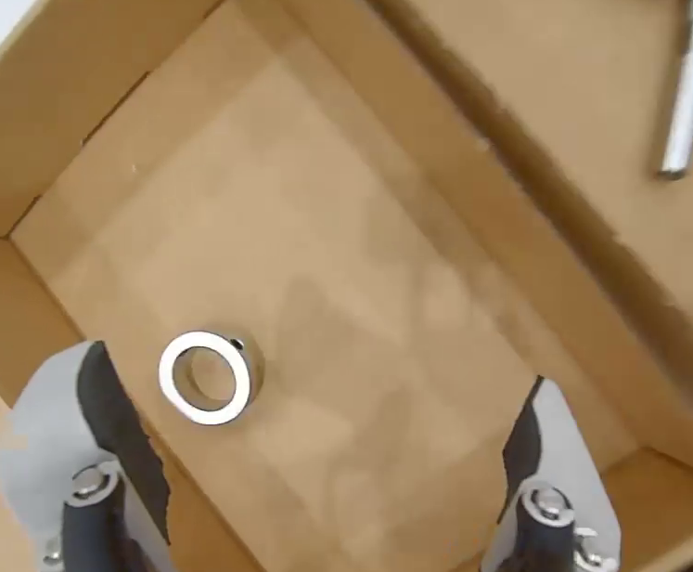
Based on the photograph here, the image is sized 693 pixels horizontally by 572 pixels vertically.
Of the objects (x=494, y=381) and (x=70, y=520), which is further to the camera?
(x=494, y=381)

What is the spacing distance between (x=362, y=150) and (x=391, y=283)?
0.214 ft

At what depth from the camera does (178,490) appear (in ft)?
0.71

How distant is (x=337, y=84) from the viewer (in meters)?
0.23

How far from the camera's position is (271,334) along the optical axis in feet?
0.75

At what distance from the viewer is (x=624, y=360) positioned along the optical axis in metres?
0.16

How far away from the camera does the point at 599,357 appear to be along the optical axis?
0.598 feet

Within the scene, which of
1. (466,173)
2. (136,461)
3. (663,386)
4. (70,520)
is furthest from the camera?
(466,173)

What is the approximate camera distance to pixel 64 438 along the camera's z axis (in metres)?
0.08

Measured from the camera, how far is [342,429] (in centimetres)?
21.8

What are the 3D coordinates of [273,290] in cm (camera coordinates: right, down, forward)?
(-3.7, 0.2, 23.0)

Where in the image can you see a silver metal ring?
(209,380)

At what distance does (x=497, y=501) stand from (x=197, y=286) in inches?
7.42

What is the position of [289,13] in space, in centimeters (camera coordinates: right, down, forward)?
(-2.8, -13.3, 23.9)

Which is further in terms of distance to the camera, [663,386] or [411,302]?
[411,302]

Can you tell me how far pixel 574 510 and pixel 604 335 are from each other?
0.10m

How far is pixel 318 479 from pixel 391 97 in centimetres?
18.1

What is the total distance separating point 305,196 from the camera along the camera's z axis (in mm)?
231
